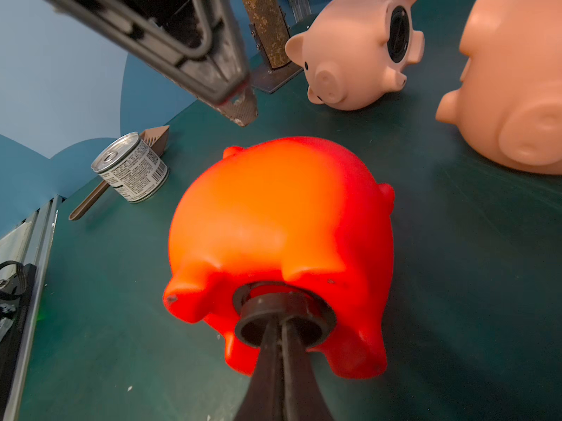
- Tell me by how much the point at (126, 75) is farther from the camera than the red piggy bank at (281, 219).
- 15.4 in.
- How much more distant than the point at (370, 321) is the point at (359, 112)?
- 7.0 in.
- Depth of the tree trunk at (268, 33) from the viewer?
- 15.8 in.
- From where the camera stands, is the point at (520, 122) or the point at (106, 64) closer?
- The point at (520, 122).
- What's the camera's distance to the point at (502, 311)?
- 5.0 in.
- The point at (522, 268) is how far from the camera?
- 5.3 in.
